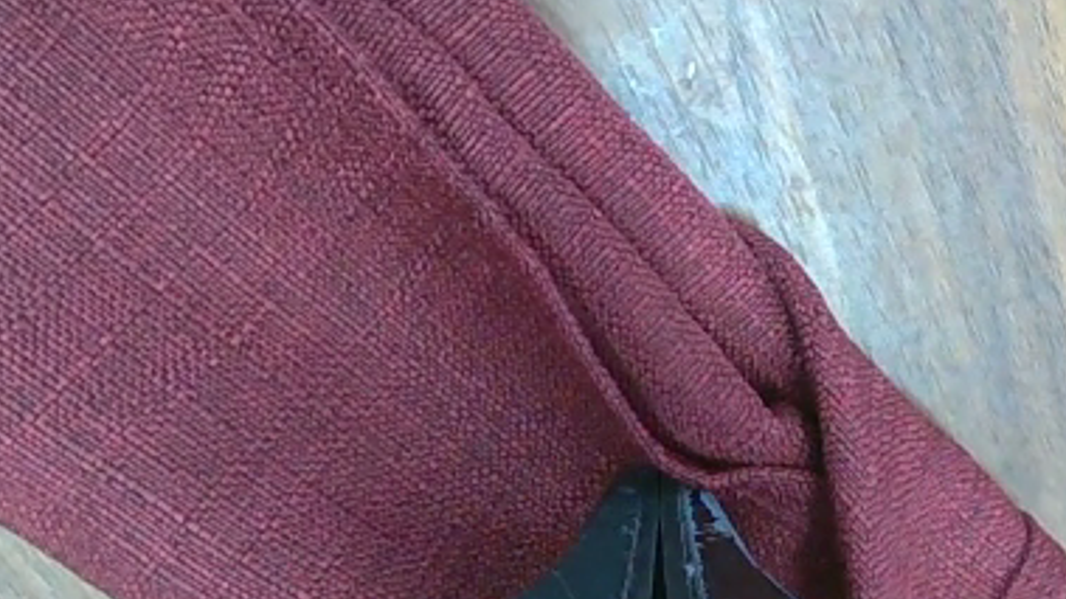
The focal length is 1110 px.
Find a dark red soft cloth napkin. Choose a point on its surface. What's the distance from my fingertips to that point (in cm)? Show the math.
Where the fingertips would meet: at (658, 494), depth ~ 14.9 cm
Dark red soft cloth napkin: at (192, 215), depth ~ 12.4 cm
Ahead = object depth - fingertip depth = 12.4 - 14.9 = -2.5 cm
Right of the fingertips ~ -5.2 cm
Down from the fingertips ~ -3.4 cm
Total distance = sqrt(ahead**2 + right**2 + down**2) = sqrt((-2.5)**2 + (-5.2)**2 + (-3.4)**2) = 6.7 cm
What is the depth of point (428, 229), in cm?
13.0
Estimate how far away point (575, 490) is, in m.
0.14
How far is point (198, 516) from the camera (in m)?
0.13
